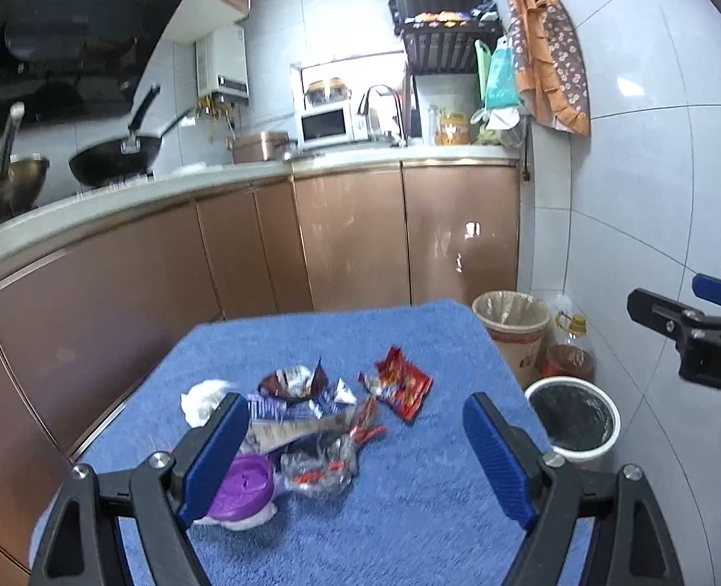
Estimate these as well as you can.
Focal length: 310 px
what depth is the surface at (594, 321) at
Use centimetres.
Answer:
71.6cm
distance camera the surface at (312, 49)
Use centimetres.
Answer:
140.7cm
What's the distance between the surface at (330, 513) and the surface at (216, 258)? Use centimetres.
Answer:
70.8cm
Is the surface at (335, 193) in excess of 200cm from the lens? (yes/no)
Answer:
no
